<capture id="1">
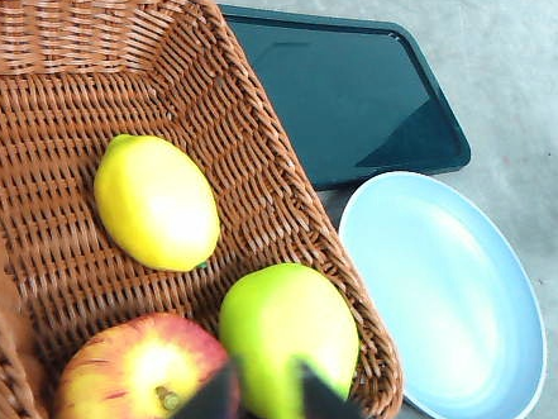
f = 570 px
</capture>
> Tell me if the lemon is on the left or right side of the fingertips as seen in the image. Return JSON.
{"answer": "left"}
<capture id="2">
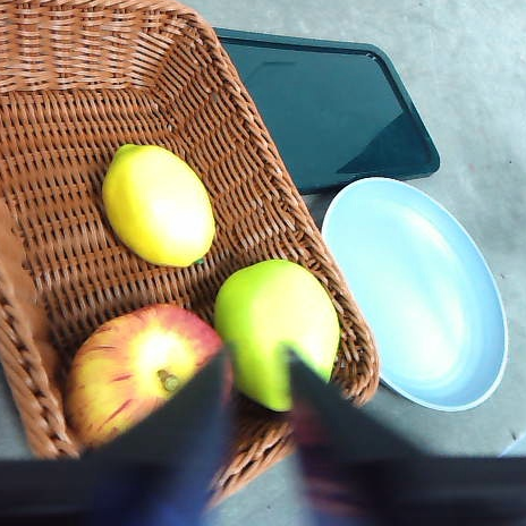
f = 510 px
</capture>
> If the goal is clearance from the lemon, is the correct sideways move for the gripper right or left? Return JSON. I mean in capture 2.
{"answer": "right"}
